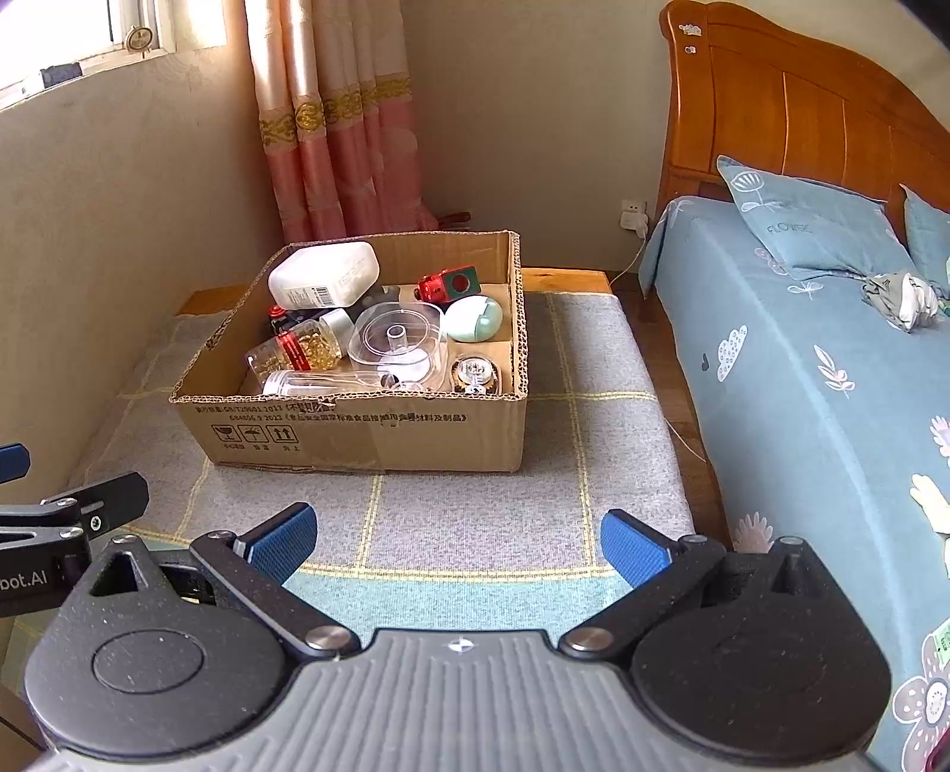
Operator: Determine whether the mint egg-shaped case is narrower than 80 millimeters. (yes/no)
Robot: yes
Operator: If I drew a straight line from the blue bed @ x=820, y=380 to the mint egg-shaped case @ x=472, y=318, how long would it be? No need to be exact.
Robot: Estimated: 567 millimeters.
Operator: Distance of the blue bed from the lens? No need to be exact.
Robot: Looks like 517 millimeters.
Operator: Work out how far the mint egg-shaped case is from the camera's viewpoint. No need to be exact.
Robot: That's 384 millimeters.
